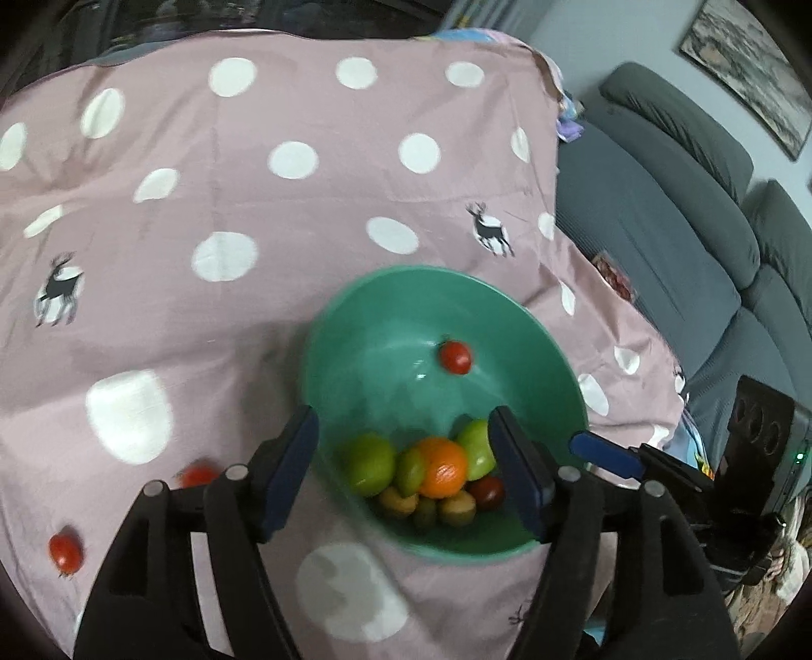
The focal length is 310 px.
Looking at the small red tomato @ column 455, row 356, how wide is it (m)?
Best guess: 0.03 m.
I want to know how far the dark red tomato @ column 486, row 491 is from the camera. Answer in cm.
Roughly 20 cm.
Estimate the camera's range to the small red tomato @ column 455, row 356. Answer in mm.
Somewhere near 263 mm.
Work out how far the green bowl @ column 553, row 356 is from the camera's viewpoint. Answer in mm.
240 mm from the camera.
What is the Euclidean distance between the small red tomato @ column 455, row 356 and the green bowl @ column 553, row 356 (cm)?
Estimated: 8 cm.
